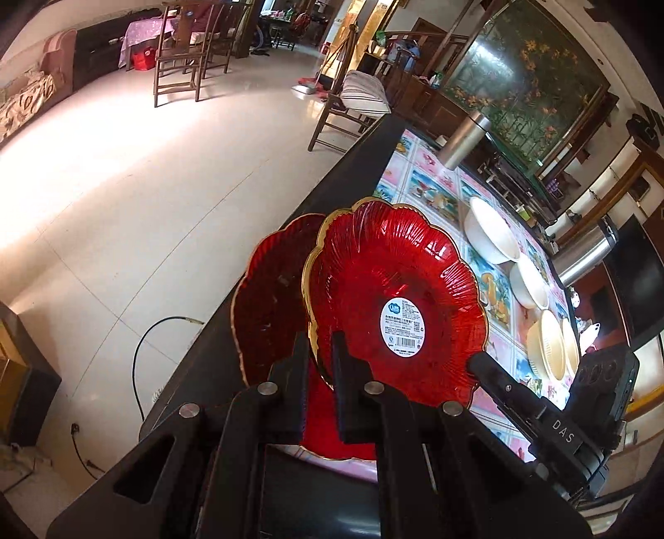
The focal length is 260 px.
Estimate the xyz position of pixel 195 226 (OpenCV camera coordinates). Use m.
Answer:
(-0.588, -0.217, 1.106)

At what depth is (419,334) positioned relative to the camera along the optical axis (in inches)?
6.34

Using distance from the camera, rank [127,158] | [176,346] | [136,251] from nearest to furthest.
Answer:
[176,346] → [136,251] → [127,158]

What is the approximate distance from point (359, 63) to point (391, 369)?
3476 mm

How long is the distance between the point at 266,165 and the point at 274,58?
3.260 m

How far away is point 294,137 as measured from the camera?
1797 millimetres

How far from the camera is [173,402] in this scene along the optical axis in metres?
0.148

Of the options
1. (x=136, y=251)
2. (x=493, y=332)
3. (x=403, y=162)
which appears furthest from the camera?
(x=136, y=251)

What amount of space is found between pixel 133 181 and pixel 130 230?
37.0 cm

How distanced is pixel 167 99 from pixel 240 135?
985 millimetres

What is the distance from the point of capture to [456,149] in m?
0.538

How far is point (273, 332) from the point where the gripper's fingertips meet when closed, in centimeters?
4.7

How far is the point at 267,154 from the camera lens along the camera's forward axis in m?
1.568

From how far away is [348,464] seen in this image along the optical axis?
167 mm

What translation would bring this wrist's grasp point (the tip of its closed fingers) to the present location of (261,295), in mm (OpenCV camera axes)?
(-38, -19, 37)

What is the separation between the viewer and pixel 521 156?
2.404 m

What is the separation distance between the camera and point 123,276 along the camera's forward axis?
0.855 m

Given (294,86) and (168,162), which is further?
(294,86)

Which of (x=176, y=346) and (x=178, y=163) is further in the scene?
(x=178, y=163)

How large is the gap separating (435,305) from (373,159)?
35.4 cm

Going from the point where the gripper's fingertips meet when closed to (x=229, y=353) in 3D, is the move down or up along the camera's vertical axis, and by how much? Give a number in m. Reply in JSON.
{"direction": "down", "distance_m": 0.030}

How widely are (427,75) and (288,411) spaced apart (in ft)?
11.413

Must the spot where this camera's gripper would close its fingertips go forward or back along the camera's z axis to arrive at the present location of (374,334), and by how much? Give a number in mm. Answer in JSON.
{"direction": "forward", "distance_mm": 20}

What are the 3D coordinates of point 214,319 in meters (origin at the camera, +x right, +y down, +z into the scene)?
(-0.087, 0.040, 0.198)

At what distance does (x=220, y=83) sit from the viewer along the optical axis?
6.663ft

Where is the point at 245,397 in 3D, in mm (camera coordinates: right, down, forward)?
(-23, 40, 71)

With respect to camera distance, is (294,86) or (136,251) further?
(294,86)
